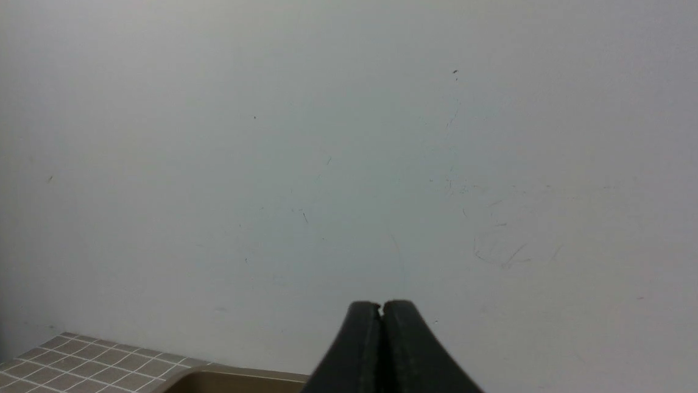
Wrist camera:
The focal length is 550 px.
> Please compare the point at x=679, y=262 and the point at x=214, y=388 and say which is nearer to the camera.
point at x=679, y=262
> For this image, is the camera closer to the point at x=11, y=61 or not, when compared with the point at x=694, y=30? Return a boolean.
False
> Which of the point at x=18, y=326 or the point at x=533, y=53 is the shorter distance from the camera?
point at x=533, y=53
